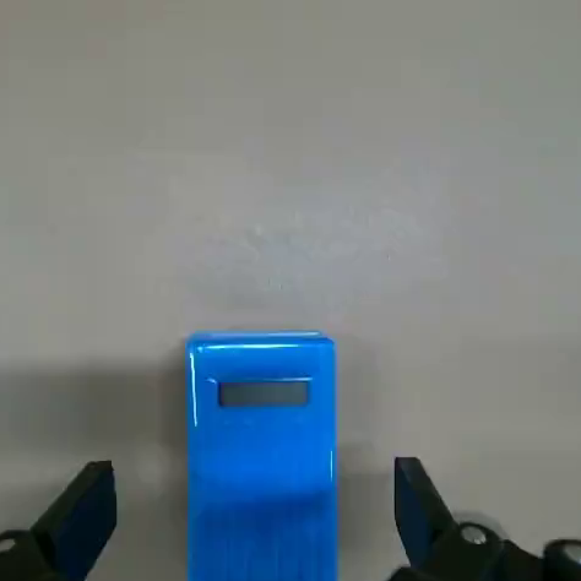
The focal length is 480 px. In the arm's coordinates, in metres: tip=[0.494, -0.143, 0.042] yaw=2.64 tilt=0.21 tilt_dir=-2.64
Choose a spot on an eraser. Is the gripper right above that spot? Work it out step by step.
Eraser: pixel (261, 454)
Spot straight below the gripper: (258, 459)
Gap right in the picture ~ 0.001 m
Gap up in the picture ~ 0.002 m
Picture right, in the arm's axes = (cos(yaw), sin(yaw)) = (cos(2.64), sin(2.64)) = (-0.877, 0.481)
Picture up, in the arm's axes = (-sin(yaw), cos(yaw)) = (-0.481, -0.877)
Move = gap right * picture right + gap up * picture up = 0.001 * (-0.877, 0.481) + 0.002 * (-0.481, -0.877) = (-0.002, -0.001) m
Target = tip + move = (0.494, -0.143) + (-0.002, -0.001) = (0.492, -0.144) m
Length of the move = sqrt((-0.002)**2 + (-0.001)**2) = 0.002 m
Lined up (within 0.02 m)? 0.002 < 0.02, so yes
